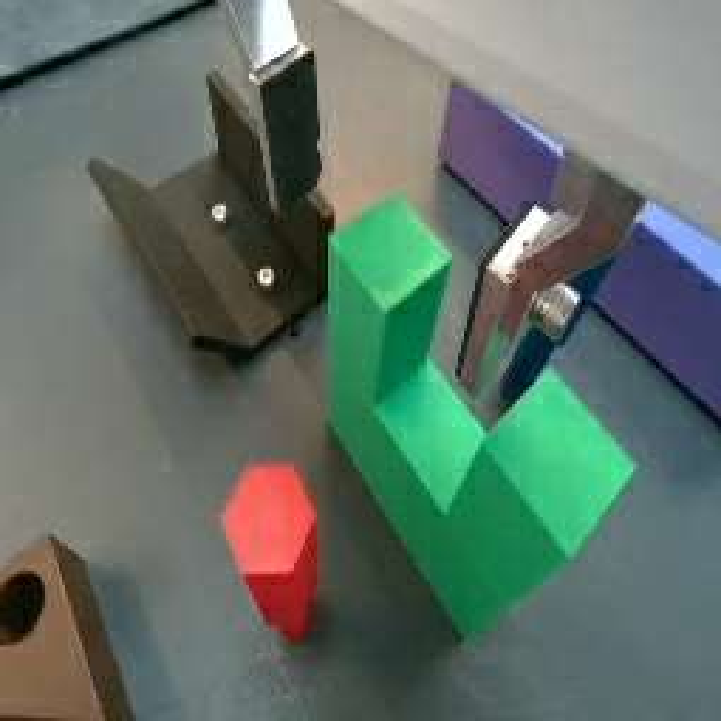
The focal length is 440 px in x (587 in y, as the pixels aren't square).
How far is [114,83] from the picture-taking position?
339 millimetres

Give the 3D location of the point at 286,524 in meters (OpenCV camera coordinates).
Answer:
(-0.018, 0.030, 0.106)

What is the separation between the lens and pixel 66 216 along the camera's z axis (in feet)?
0.910

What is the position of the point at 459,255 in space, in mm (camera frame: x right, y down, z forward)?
(63, -50, 284)

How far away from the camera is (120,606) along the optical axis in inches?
7.33

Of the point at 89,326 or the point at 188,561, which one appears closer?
the point at 188,561

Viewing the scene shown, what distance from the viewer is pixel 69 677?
149 mm

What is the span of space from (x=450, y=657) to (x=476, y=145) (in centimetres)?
22.7

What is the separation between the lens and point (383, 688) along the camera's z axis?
0.180 metres

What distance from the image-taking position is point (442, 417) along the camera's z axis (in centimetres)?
17.3

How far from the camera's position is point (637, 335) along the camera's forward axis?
25.7 centimetres

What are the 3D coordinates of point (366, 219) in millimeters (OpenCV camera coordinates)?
(2, -36, 151)

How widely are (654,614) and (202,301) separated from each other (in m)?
0.243

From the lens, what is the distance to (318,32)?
0.385 meters

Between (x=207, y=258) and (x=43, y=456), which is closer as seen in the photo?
(x=43, y=456)

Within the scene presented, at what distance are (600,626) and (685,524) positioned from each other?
6.4 cm

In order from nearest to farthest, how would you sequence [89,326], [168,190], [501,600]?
1. [501,600]
2. [89,326]
3. [168,190]

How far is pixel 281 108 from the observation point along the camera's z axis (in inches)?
5.53

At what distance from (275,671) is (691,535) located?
0.202 meters

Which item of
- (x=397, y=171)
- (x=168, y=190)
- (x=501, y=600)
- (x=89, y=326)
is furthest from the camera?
(x=397, y=171)

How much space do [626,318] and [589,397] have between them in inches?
1.80

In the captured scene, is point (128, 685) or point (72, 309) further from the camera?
point (72, 309)

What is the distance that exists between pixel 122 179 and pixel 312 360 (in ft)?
0.464
